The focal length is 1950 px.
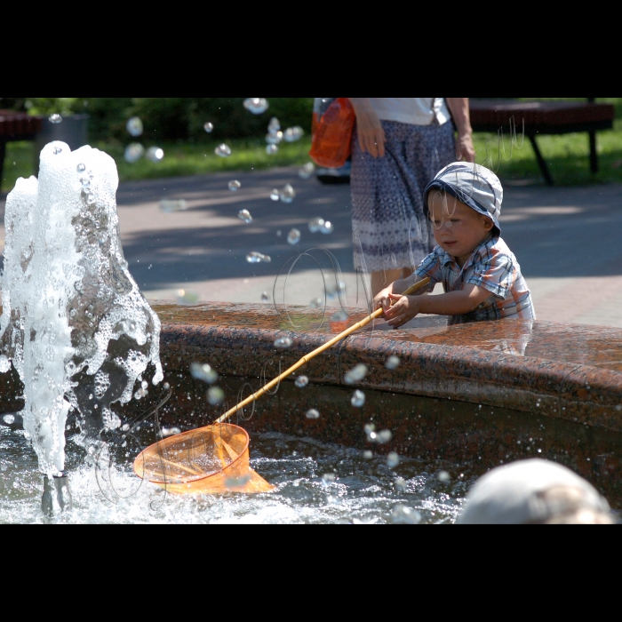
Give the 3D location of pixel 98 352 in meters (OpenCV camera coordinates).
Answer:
(-0.67, 0.13, 6.12)

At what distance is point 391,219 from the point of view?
8.37 m

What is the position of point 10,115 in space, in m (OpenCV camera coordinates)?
(-3.49, -2.26, 22.59)

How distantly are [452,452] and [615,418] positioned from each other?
2.98 feet

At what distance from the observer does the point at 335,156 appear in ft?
27.2

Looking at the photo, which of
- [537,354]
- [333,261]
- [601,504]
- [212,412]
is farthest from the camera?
[333,261]

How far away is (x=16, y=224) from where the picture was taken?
6348 mm

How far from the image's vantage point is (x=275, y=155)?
96.4 ft

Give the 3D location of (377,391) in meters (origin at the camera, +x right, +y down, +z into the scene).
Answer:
(0.19, 0.24, 5.71)

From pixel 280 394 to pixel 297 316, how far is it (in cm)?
58

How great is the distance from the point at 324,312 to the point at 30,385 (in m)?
1.60

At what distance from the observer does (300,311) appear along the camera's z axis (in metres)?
6.89

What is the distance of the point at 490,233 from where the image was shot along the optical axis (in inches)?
253

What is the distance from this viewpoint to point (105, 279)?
6.04 metres

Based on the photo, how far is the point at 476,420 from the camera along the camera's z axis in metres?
5.34

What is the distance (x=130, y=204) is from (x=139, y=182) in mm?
3555

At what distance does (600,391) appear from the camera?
4.68 meters

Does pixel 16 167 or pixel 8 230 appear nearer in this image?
pixel 8 230

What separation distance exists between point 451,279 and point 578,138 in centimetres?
2430

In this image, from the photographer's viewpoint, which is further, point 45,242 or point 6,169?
point 6,169

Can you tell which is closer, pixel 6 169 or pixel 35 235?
pixel 35 235

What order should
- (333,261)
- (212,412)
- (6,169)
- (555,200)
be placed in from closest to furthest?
1. (212,412)
2. (333,261)
3. (555,200)
4. (6,169)

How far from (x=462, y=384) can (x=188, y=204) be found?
16011 millimetres
